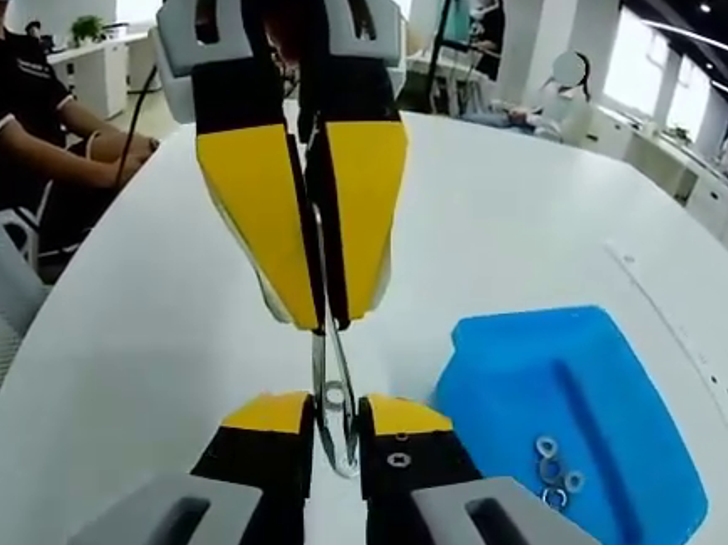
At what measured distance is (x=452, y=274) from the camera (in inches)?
11.41

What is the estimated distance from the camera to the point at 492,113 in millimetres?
2113

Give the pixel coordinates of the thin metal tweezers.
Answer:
(334,393)

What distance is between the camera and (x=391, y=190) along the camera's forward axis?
8.0 centimetres

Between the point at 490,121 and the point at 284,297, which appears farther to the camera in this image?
the point at 490,121

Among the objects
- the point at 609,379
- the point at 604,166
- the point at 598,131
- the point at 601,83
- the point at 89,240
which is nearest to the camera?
the point at 609,379

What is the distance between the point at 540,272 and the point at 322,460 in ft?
0.859

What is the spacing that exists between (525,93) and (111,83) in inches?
184.13

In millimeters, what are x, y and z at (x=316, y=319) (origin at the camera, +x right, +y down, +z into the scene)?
(-10, 10, 76)

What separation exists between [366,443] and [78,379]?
17.8 cm

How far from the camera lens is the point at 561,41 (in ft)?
9.646

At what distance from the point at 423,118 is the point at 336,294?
68.8 centimetres

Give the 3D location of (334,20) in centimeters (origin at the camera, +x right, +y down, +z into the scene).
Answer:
(-0.7, -7.2, 8.3)

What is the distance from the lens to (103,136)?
61.8 cm

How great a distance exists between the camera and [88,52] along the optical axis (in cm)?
183.1

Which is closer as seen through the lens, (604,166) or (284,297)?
(284,297)

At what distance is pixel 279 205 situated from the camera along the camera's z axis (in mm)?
72

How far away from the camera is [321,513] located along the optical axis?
13.6 cm
